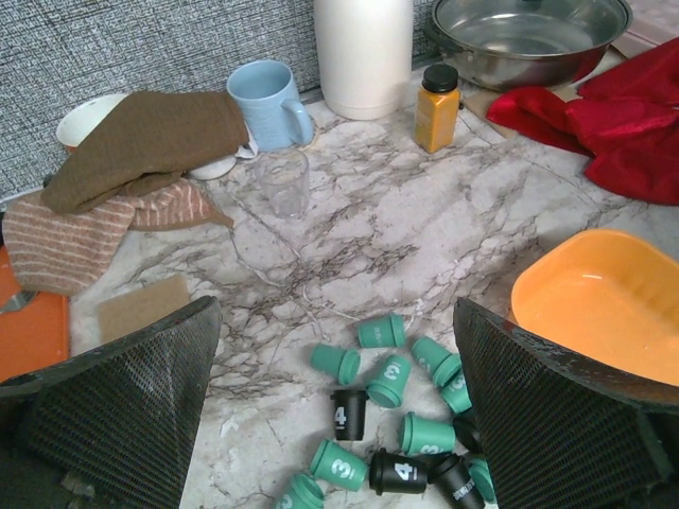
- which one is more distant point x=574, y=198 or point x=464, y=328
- point x=574, y=198
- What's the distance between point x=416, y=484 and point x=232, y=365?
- 20.7 cm
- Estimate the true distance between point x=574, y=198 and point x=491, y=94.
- 21.4 cm
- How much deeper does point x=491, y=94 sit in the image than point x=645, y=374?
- 23.9 cm
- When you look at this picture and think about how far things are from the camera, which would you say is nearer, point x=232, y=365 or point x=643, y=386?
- point x=643, y=386
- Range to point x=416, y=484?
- 33.1 cm
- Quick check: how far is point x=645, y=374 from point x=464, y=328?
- 35.8 cm
